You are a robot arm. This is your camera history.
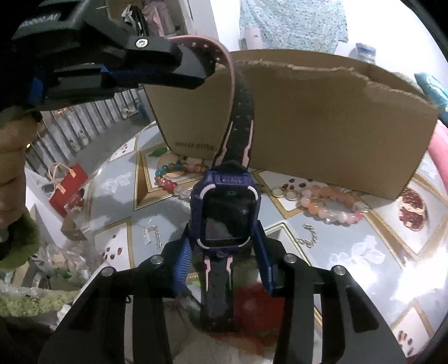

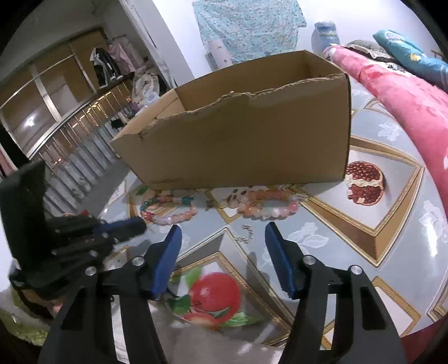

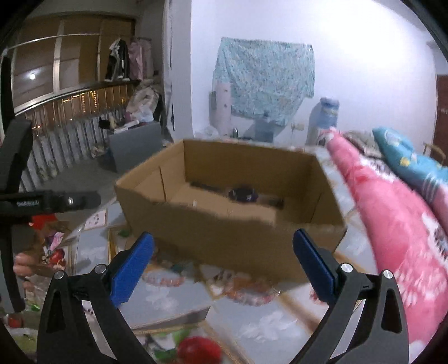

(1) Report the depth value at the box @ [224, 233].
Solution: 18.7 cm
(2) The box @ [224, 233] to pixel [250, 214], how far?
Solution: 15.9 cm
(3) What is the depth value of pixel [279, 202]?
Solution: 36.2 cm
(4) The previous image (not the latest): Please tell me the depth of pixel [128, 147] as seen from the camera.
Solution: 21.0 cm
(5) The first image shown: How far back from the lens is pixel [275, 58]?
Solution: 24.5 cm
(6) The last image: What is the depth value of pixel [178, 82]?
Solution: 171.9 cm
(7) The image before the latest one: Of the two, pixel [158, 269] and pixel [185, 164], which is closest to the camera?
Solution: pixel [158, 269]
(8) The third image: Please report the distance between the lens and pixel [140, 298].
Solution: 18.2 cm
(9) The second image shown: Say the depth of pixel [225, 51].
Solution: 166.7 cm
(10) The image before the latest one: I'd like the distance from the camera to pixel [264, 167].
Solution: 17.6 cm
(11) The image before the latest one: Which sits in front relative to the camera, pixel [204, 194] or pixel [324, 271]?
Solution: pixel [324, 271]
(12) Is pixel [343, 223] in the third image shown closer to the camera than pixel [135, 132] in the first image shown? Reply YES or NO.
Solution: YES
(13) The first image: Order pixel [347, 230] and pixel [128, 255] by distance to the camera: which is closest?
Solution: pixel [347, 230]
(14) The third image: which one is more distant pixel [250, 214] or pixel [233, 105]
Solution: pixel [233, 105]
